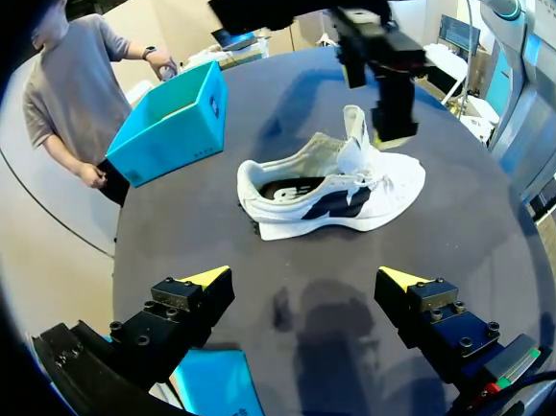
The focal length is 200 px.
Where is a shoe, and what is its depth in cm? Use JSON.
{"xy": [331, 183], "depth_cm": 23.7}
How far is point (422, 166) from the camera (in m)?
0.356
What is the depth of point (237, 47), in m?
1.272
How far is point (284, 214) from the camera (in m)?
0.260
